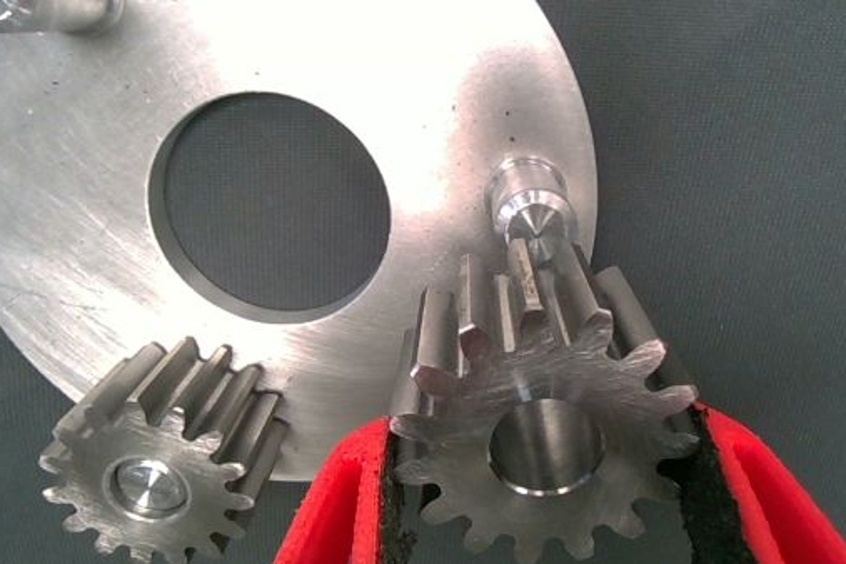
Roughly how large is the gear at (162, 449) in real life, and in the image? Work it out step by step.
Real size ≈ 4.1 cm
Edges: (119, 546), (202, 360)
Apparent size = √((202 − 119)² + (546 − 360)²) = 204 px
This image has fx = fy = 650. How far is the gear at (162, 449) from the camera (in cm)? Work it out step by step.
Distance = focal length × real size / apparent size = 650 × 4.1 / 204 = 13.1 cm
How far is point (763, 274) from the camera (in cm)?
15.0
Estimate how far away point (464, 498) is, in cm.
8.8
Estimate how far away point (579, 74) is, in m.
0.13
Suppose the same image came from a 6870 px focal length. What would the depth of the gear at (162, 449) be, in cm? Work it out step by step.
Distance = focal length × real size / apparent size = 6870 × 4.1 / 204 = 138.1 cm
